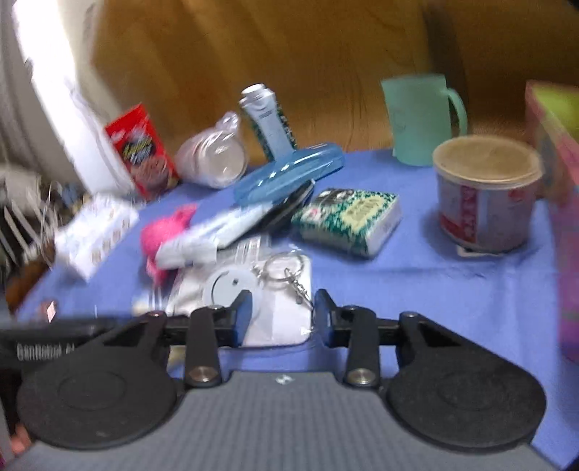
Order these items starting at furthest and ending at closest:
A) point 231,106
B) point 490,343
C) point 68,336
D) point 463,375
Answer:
point 231,106
point 68,336
point 490,343
point 463,375

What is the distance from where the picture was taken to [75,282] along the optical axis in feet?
0.980

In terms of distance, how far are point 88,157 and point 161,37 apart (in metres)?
0.417

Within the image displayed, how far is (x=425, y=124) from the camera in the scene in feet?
0.787

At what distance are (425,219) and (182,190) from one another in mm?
377

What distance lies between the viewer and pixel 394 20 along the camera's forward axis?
0.835 feet

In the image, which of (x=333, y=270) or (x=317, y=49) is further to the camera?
(x=317, y=49)

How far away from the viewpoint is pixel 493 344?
0.081m

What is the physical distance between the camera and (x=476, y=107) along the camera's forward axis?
0.250 meters

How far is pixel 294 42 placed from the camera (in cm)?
33.6

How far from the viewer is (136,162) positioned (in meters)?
0.444

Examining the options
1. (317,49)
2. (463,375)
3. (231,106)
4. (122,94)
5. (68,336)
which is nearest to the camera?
(463,375)

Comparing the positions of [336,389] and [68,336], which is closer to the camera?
[336,389]

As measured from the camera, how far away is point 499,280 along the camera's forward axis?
103mm

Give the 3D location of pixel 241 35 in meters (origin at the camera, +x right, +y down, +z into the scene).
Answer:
(-0.065, -0.320, 0.356)

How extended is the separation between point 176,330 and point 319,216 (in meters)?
0.130

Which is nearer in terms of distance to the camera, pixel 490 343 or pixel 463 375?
pixel 463 375

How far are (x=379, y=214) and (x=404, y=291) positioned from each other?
5.4 cm

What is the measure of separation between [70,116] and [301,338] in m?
0.823

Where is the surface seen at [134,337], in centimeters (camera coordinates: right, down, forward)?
(-4.8, 3.5, 7.3)

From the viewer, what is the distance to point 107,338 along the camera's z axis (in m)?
0.066

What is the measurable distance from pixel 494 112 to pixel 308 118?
0.938 feet

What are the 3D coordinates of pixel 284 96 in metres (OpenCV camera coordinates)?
(0.005, -0.220, 0.405)
